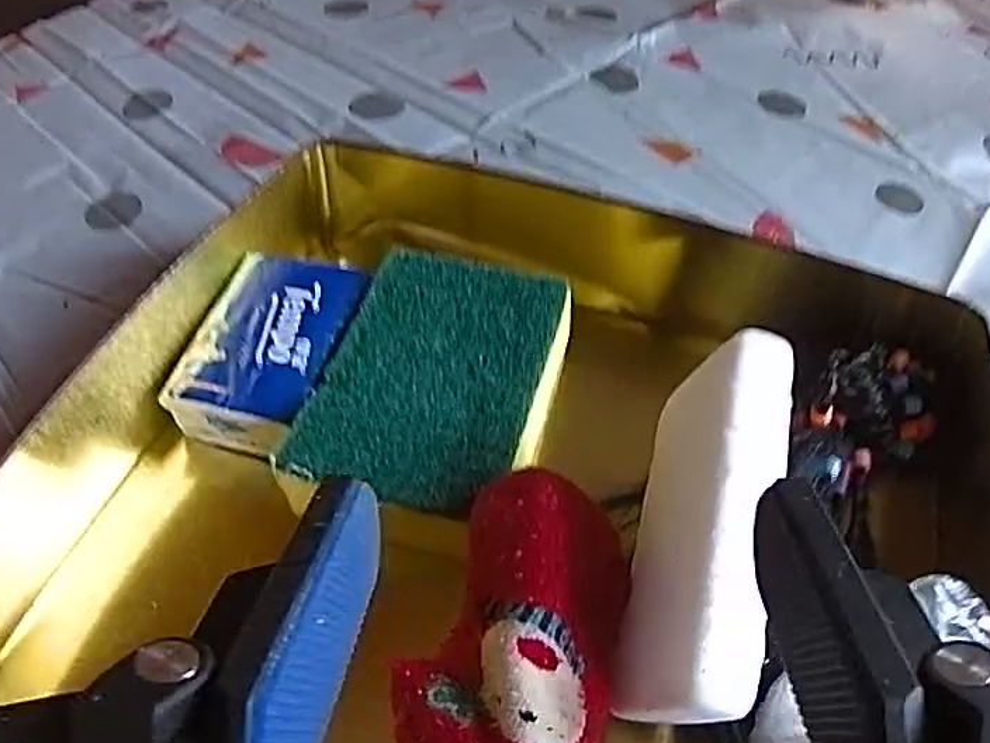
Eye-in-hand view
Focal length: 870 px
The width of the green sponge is 72mm.
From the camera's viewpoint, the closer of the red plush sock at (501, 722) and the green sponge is the red plush sock.
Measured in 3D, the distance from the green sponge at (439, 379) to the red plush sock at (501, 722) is 117mm.
